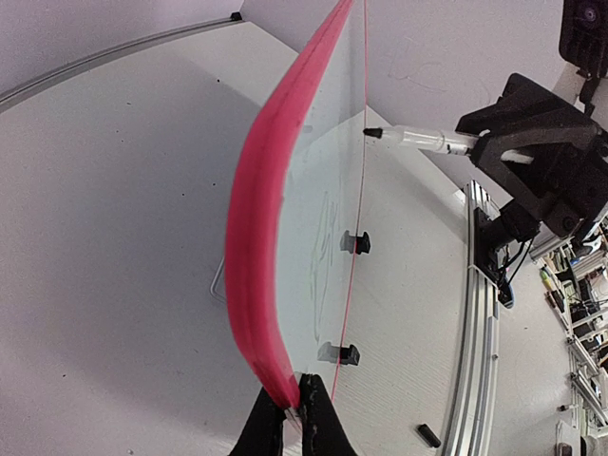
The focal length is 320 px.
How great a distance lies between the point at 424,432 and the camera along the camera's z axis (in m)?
0.32

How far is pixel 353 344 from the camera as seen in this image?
0.35 meters

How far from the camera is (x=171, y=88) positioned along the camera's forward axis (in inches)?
16.95

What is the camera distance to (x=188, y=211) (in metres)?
0.34

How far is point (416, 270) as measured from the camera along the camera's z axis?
0.48 m

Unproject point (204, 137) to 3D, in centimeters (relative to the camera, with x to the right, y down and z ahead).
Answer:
(-12.1, -11.3, 40.9)

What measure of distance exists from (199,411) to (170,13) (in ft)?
2.18

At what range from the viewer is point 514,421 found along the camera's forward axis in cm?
40.0

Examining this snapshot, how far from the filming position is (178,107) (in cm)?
41.7

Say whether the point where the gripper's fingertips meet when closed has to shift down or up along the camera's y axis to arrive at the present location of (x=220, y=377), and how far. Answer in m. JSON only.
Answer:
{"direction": "down", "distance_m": 0.087}

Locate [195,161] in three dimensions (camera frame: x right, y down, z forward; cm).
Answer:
(-12.3, -7.4, 37.9)

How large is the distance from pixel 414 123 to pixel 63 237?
0.74 metres

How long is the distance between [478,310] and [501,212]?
0.764 feet

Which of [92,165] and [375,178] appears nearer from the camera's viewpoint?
[92,165]

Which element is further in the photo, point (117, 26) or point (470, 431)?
point (117, 26)

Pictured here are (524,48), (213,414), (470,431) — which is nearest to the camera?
(213,414)

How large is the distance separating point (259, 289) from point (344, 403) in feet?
1.04

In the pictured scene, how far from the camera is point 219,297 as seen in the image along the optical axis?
0.999 ft

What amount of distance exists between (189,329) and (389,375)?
0.24 meters

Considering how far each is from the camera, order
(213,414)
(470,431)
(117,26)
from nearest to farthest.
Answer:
(213,414)
(470,431)
(117,26)

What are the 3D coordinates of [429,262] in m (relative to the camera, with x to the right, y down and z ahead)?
(0.223, 0.067, 0.505)

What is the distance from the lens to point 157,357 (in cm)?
24.4

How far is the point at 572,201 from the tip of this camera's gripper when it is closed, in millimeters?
180

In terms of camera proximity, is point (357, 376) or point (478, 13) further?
point (478, 13)

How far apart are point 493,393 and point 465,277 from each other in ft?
0.72

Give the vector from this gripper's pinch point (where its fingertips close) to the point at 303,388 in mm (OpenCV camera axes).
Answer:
(2, -5, -11)

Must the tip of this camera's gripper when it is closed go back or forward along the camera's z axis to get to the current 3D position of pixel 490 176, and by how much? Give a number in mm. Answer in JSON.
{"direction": "forward", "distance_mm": 41}
